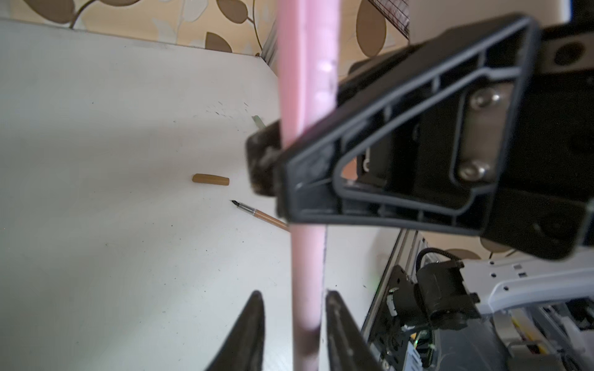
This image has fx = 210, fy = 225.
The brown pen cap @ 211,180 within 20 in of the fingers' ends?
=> Yes.
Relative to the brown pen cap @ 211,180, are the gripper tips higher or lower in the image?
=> Lower.
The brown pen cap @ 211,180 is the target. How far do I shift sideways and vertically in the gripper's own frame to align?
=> 5.5 in to the left, then 2.4 in down.
